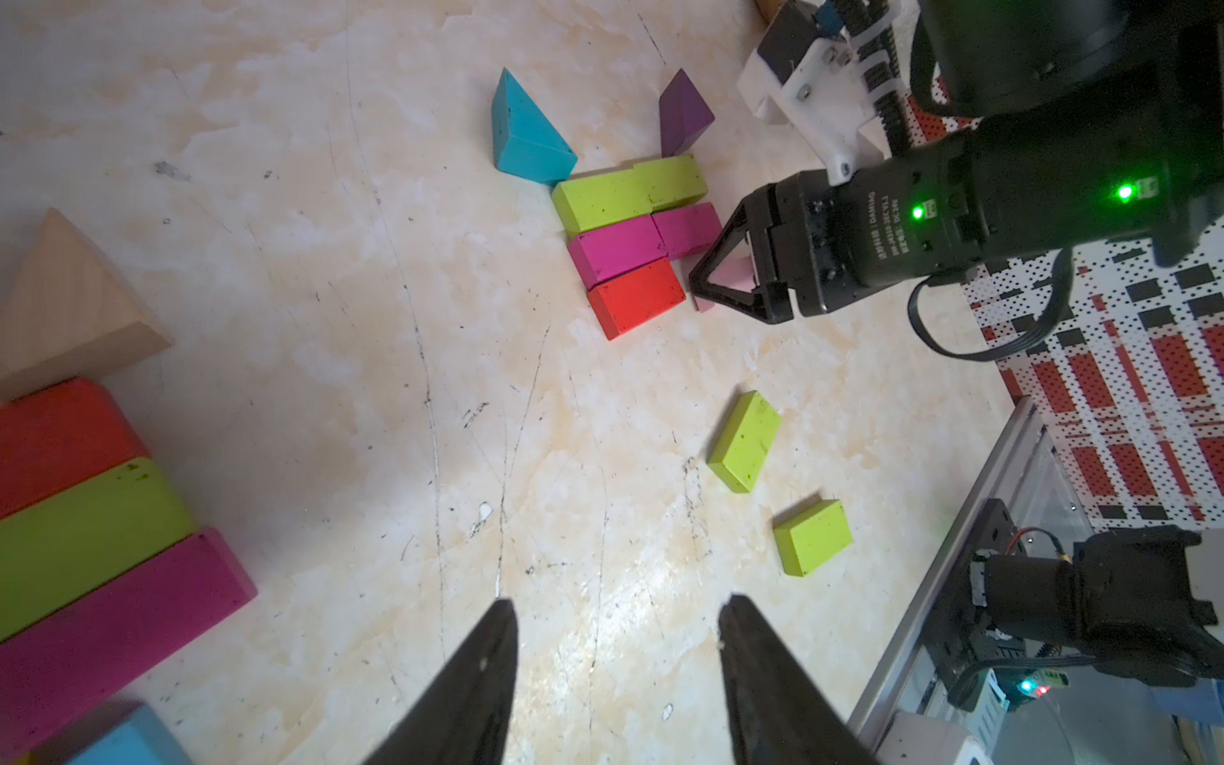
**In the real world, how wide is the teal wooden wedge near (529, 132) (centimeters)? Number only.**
3.5

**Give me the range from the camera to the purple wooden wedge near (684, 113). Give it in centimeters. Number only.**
30.4

